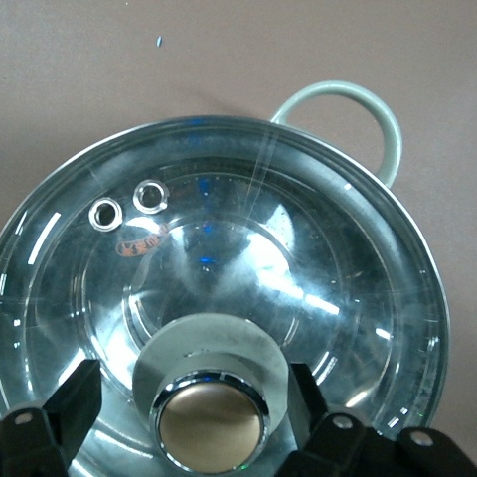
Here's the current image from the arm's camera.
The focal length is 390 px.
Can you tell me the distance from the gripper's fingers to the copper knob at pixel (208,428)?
29 millimetres
